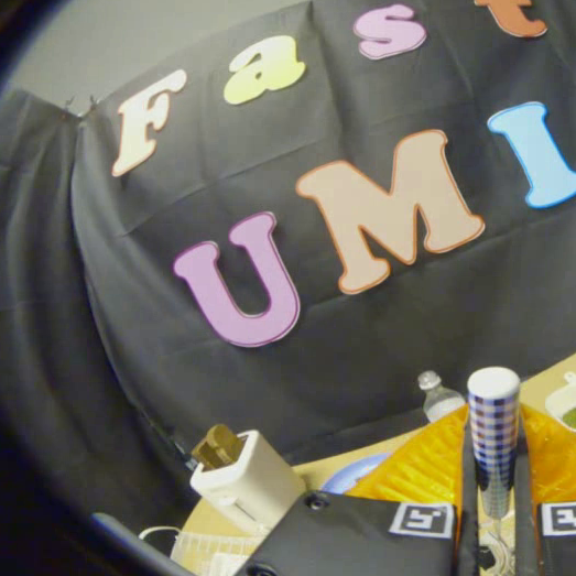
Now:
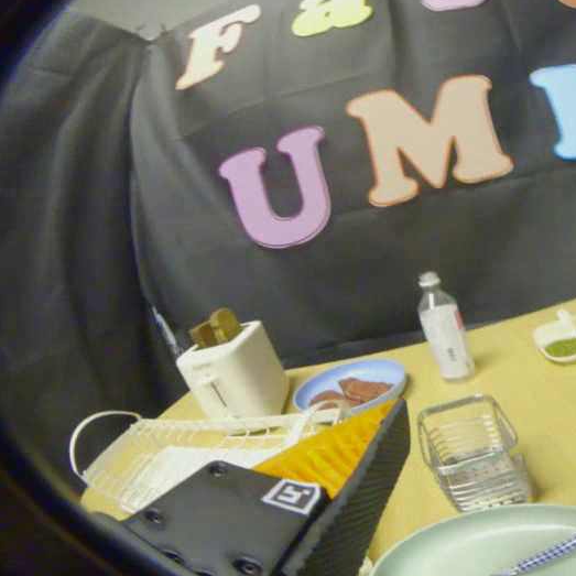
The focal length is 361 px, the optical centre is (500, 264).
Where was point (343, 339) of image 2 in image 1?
[341, 426]
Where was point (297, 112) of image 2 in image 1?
[245, 196]
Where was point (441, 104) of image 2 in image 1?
[398, 169]
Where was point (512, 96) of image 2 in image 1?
[472, 147]
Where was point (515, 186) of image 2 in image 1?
[491, 246]
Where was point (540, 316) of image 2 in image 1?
[546, 382]
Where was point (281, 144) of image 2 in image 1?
[233, 236]
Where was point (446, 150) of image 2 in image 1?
[412, 220]
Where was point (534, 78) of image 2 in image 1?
[492, 124]
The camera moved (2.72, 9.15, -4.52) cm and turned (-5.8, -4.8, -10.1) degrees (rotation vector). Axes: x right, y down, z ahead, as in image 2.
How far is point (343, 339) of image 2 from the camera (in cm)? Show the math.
In image 1: (341, 426)
Lens distortion: too large to triangulate
Depth ≈ 86.0 cm
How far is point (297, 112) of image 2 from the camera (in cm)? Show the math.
In image 1: (245, 196)
Lens distortion: too large to triangulate
Depth ≈ 72.5 cm
